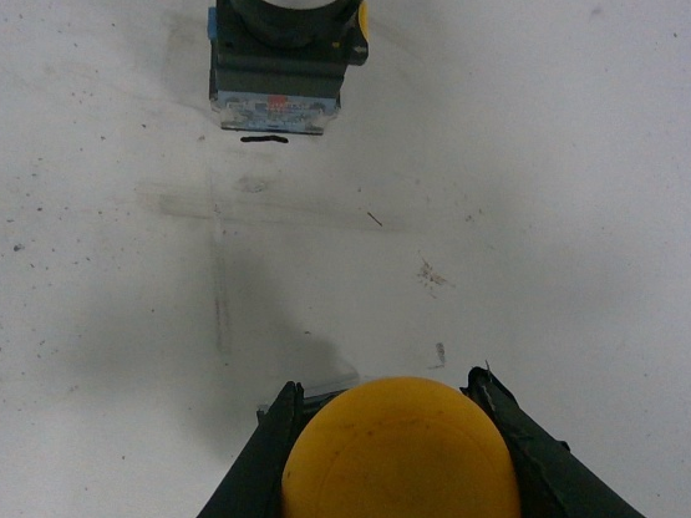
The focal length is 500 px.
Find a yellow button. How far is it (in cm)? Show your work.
Location: (401, 477)
Endpoints: (284, 473), (513, 473)
Size in pixels = 513 - 284 = 229 px
Real size ≈ 3.5 cm
Depth = focal length · real size / size in pixels = 500 · 3.5 / 229 = 7.6 cm
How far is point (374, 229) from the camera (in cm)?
15.7
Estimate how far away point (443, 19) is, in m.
0.171
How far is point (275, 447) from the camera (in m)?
0.079
